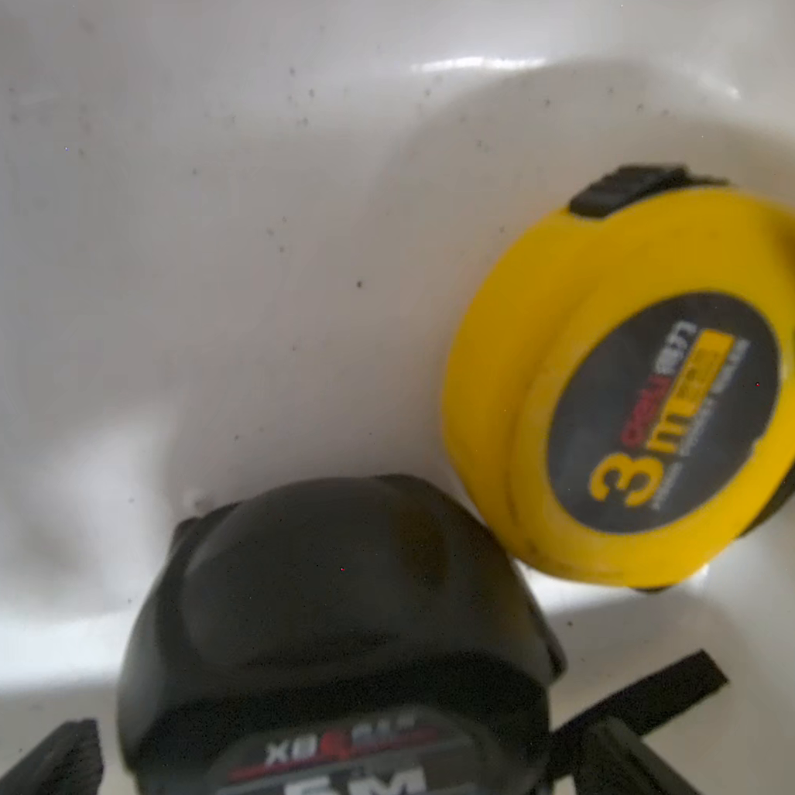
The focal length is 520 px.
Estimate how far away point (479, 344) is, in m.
0.077
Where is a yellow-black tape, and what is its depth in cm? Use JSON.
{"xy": [647, 365], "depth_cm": 6.9}
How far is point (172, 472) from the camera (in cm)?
10.1
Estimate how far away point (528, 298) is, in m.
0.070
